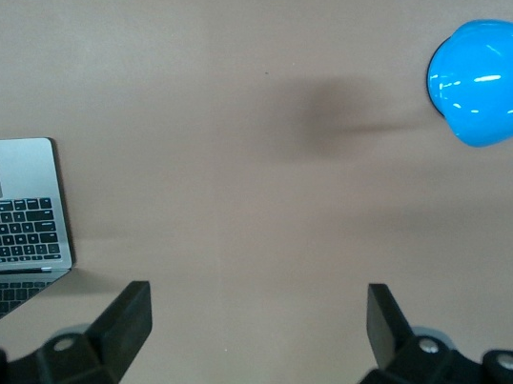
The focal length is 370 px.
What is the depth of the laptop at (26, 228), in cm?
52.7
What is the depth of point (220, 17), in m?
0.53
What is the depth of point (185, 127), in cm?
55.5
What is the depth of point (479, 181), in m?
0.58
